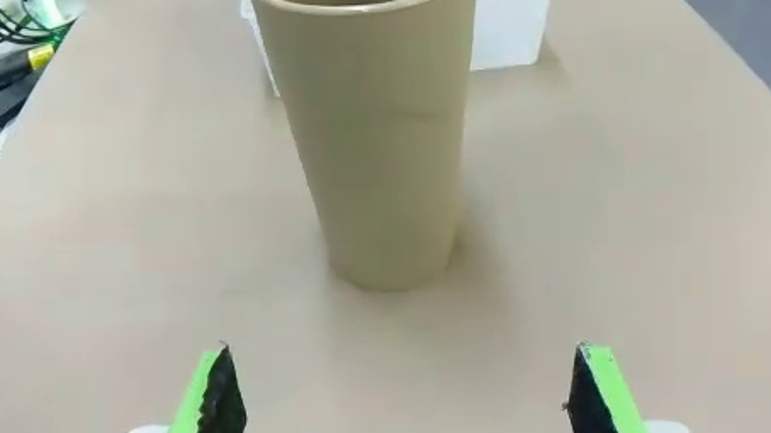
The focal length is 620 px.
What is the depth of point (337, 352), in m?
0.280
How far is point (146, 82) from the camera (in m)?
0.462
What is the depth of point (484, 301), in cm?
29.8
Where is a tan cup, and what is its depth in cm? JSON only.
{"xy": [347, 63], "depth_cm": 20.4}
